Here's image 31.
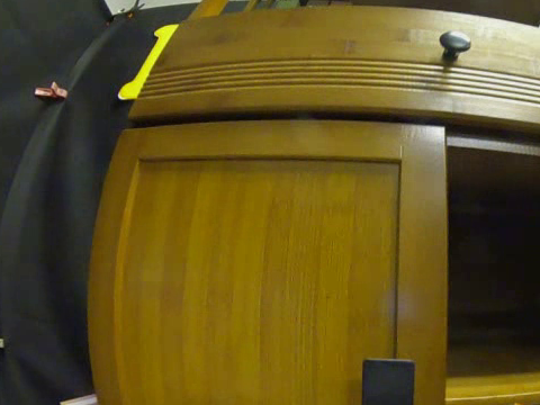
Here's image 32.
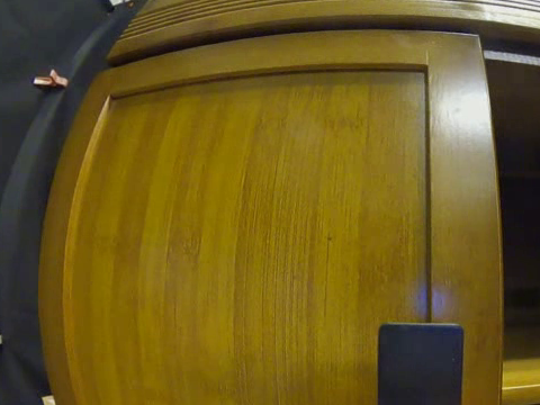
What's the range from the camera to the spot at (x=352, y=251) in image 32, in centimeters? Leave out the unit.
17

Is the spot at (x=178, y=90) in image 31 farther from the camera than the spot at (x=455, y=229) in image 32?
yes

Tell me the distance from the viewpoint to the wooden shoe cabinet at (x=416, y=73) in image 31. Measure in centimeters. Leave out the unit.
27

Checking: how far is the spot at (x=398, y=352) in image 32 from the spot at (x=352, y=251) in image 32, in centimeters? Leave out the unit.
7

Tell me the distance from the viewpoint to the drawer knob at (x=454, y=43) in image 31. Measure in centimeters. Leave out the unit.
26

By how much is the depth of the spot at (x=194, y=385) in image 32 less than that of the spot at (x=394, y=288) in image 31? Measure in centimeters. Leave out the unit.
6

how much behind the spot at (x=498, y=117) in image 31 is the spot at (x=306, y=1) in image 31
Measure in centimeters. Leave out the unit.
44

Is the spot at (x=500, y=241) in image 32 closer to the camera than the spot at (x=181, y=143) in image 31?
yes

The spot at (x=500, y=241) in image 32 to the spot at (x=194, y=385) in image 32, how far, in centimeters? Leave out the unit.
19

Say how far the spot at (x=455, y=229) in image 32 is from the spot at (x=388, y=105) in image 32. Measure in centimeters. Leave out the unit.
9

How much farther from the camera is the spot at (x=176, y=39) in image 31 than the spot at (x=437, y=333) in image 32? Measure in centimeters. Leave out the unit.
27

